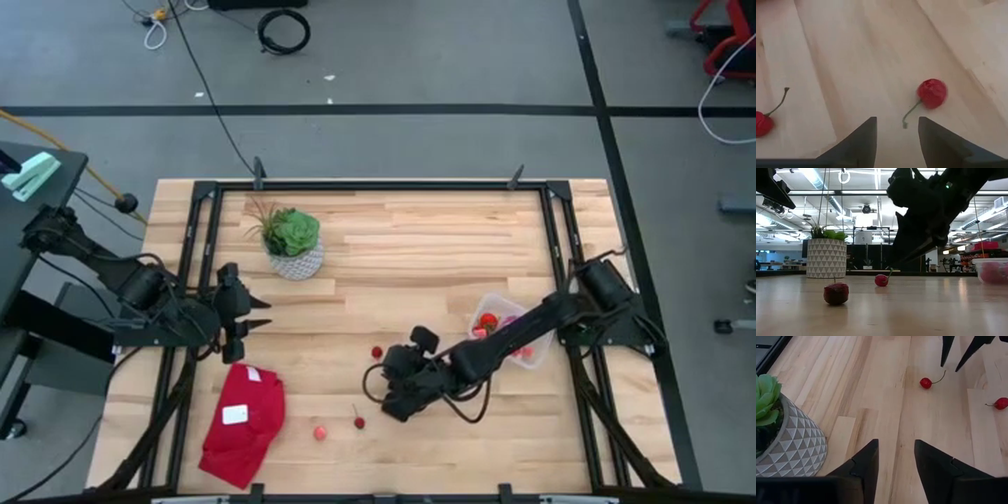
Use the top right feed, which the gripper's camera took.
how much further forward from the gripper tips to the stem at pixel x=913, y=109
A) 6.0 centimetres
B) 4.2 centimetres
C) 8.5 centimetres
B)
Is the gripper lined up with the stem at pixel x=913, y=109 to within 0.9 centimetres?
A) Yes
B) No
B)
